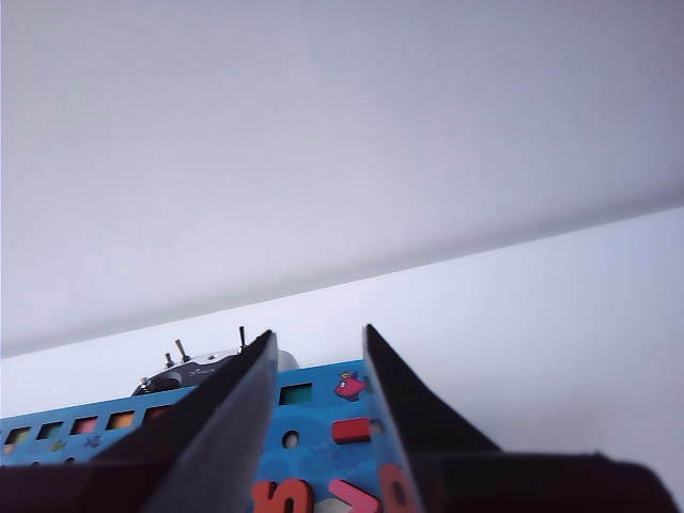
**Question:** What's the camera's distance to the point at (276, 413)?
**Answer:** approx. 0.36 m

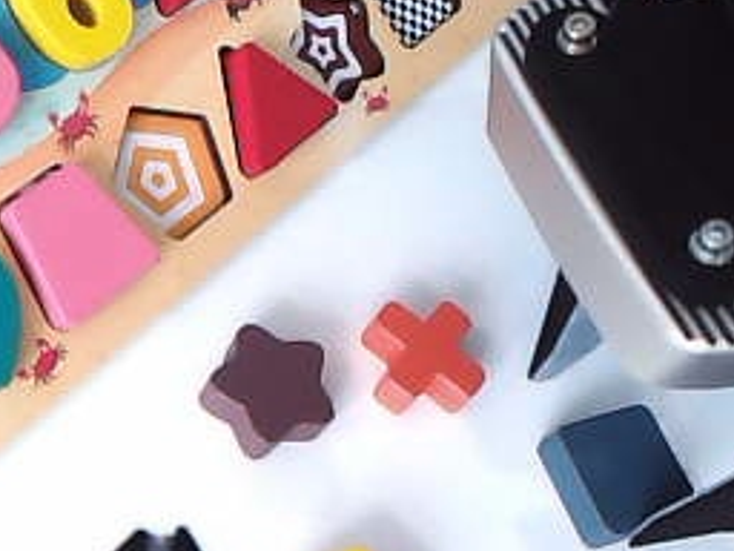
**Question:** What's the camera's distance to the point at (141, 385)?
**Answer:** approx. 0.36 m

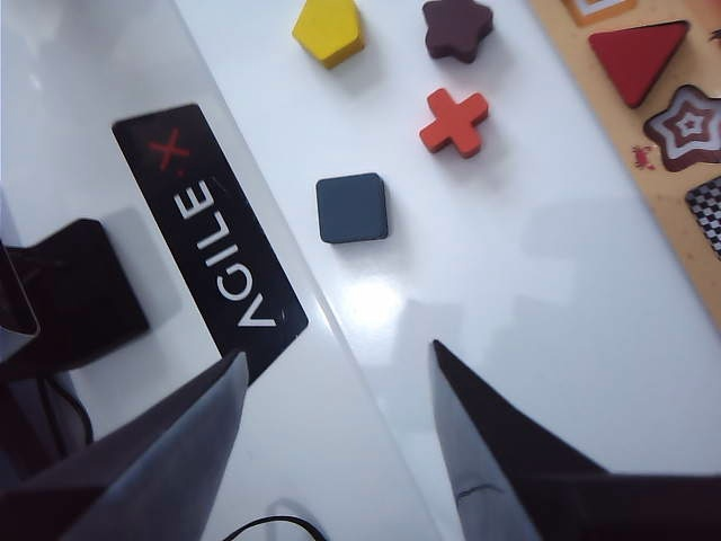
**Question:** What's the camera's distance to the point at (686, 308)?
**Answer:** approx. 0.23 m

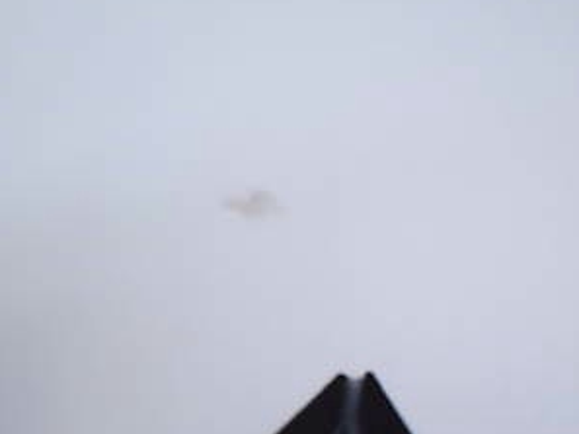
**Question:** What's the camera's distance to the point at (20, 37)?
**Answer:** approx. 0.44 m

